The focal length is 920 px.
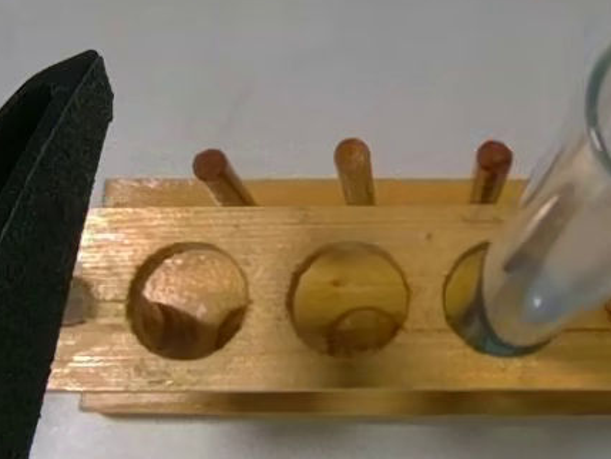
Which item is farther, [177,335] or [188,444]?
[188,444]

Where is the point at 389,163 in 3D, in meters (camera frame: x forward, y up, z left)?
(0.275, 0.020, -0.026)

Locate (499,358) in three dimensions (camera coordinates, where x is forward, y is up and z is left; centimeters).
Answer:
(17.1, -2.3, -3.6)

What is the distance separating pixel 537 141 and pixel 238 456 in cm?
12.3

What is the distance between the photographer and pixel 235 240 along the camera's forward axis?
18.1cm

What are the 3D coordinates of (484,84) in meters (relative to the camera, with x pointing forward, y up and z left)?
(0.278, 0.045, -0.056)

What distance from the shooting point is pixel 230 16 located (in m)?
0.294

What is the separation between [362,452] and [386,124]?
94mm

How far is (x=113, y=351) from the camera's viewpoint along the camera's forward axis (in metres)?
0.179

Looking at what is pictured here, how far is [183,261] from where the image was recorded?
0.611 ft

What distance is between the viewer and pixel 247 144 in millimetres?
282

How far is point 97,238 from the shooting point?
185 millimetres

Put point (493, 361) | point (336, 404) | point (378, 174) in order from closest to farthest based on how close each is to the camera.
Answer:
point (493, 361), point (336, 404), point (378, 174)

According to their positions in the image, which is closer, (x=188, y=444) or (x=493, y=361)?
(x=493, y=361)

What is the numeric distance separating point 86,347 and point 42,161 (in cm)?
8.6

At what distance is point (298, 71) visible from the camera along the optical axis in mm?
286

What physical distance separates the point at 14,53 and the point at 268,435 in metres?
0.145

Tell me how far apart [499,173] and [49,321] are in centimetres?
11.6

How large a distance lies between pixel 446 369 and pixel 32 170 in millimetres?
98

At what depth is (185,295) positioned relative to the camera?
187 mm

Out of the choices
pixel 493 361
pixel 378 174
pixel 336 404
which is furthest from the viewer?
pixel 378 174

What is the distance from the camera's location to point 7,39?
0.301 metres

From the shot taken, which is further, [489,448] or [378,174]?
[378,174]
